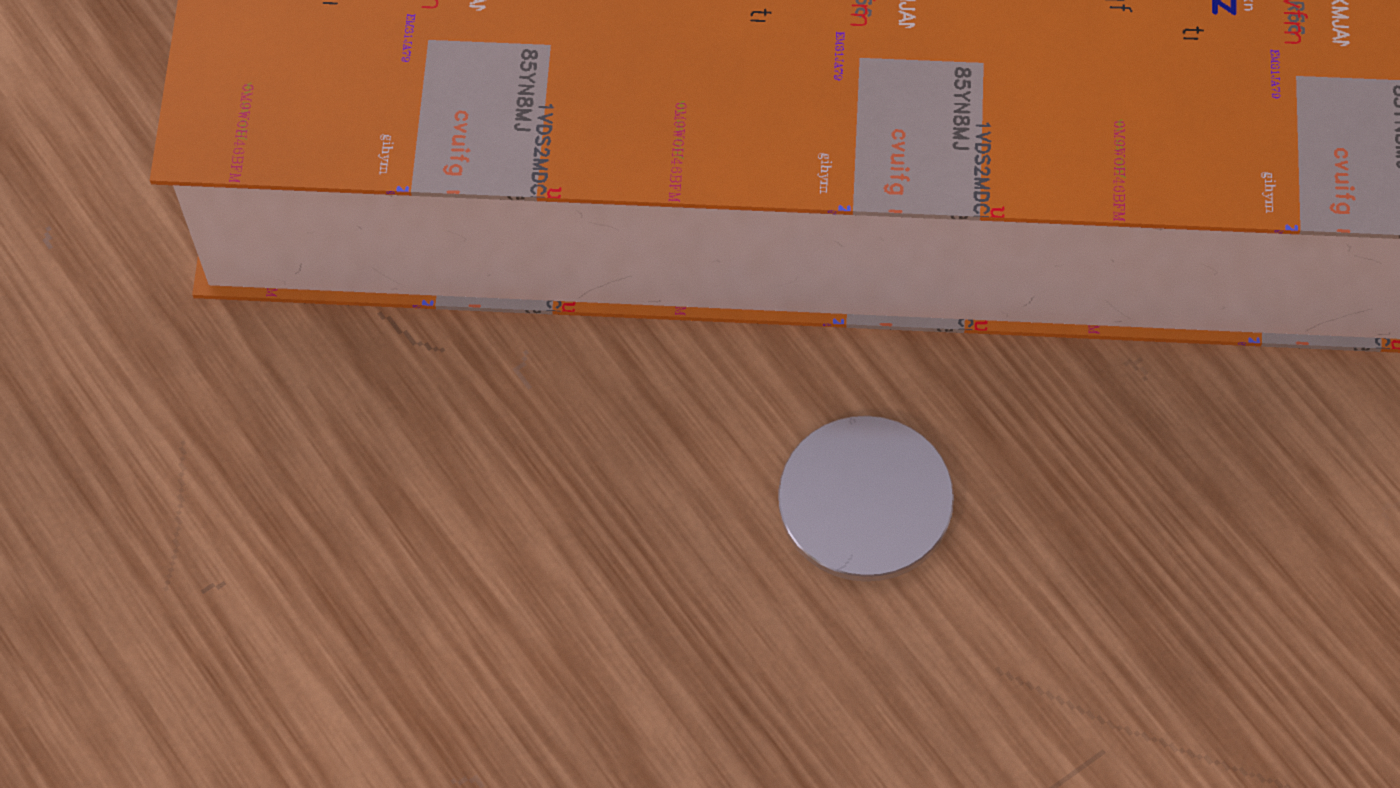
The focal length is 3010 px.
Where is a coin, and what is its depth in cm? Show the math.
Pixel: (865, 498)
Edge pixels: (778, 499), (953, 499)
Apparent size = 953 − 778 = 175 px
Actual size ≈ 2.2 cm
Depth = focal length × actual size / apparent size = 3010 × 2.2 / 175 = 37.8 cm
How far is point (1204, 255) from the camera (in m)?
0.370
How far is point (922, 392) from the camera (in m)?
0.386
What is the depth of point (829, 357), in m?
0.388
